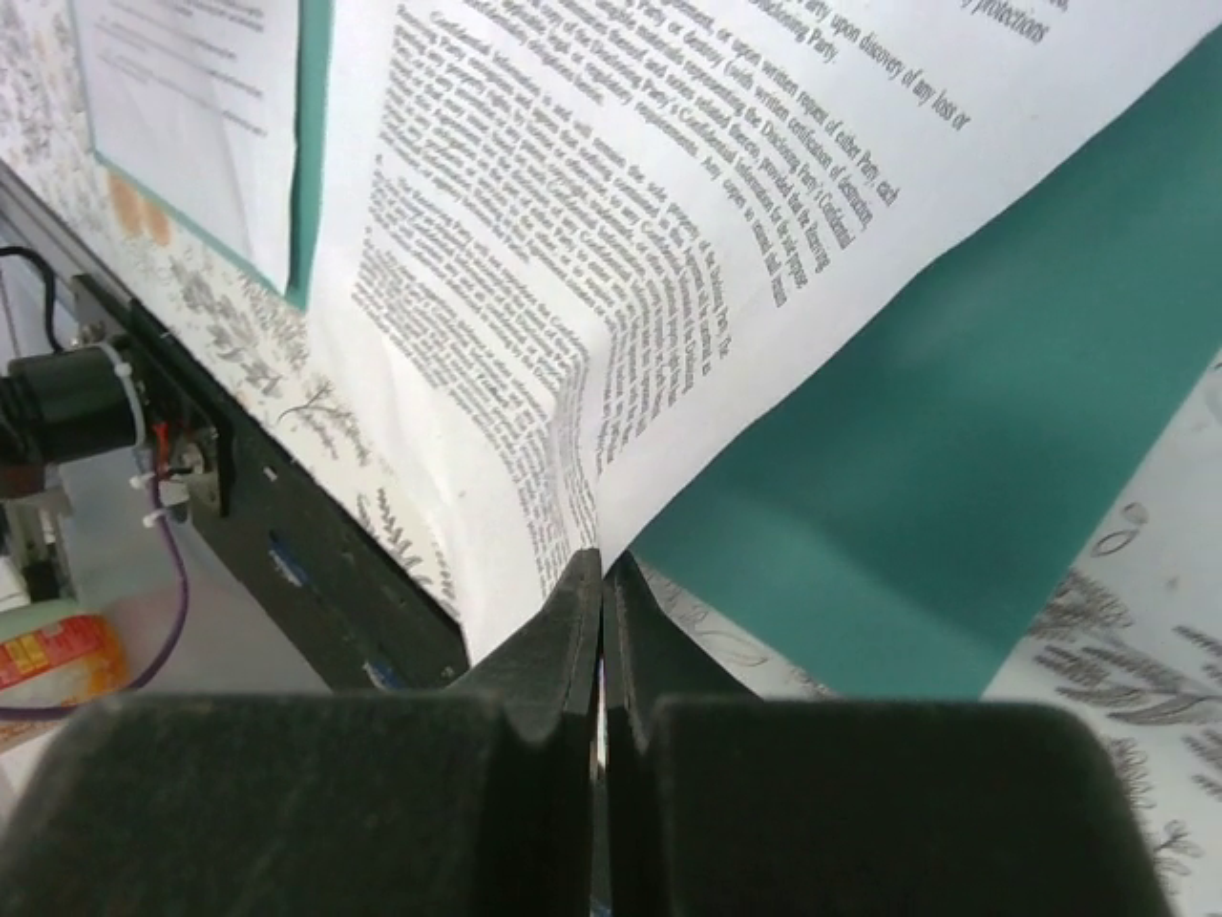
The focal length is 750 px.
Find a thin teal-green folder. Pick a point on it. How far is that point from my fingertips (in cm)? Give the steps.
Where the fingertips would meet: at (604, 563), depth: about 14.9 cm
Thin teal-green folder: at (892, 524), depth: about 16.2 cm
Ahead = object depth - fingertip depth = 16.2 - 14.9 = 1.3 cm
Right of the fingertips: about 6.2 cm
Down from the fingertips: about -0.7 cm
Straight-line distance = sqrt(ahead^2 + right^2 + down^2) = sqrt(1.3^2 + 6.2^2 + (-0.7)^2) = 6.4 cm
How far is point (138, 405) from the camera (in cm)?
42.9
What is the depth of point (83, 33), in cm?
36.5
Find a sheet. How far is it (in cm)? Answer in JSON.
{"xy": [613, 220], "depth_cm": 18.7}
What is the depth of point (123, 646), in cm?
76.4
